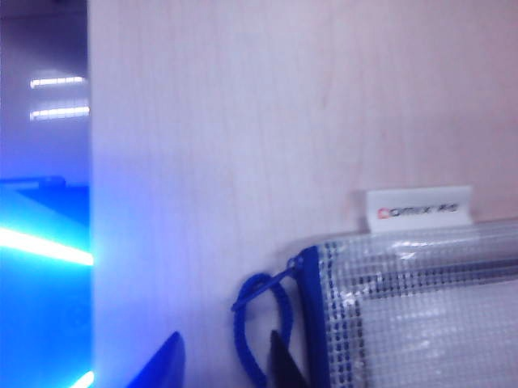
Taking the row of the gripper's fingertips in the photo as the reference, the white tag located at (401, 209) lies above it.
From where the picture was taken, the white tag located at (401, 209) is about 14.6 cm away.
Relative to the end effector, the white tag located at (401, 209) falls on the right.
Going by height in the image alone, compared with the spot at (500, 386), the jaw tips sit higher.
